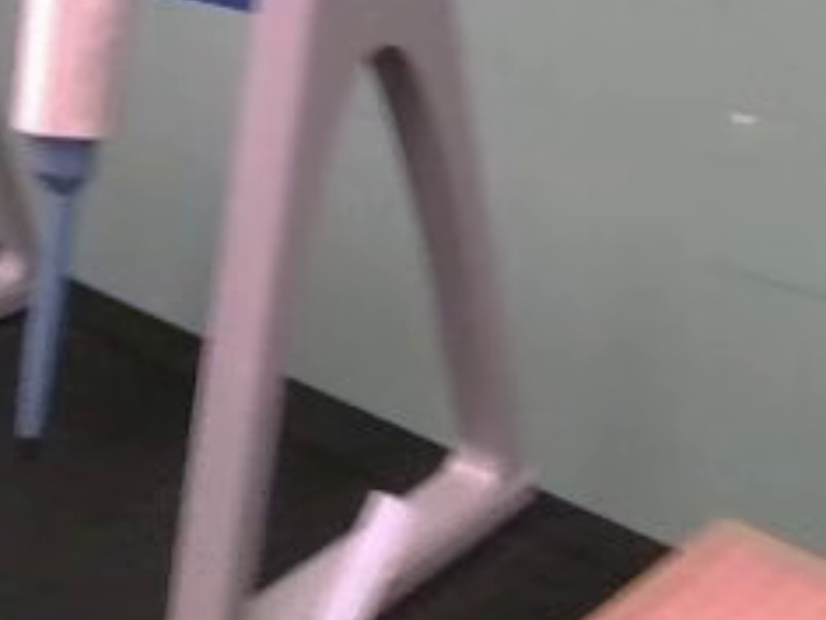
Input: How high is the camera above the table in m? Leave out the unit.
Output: 0.296
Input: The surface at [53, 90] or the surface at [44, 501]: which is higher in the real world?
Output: surface at [53, 90]
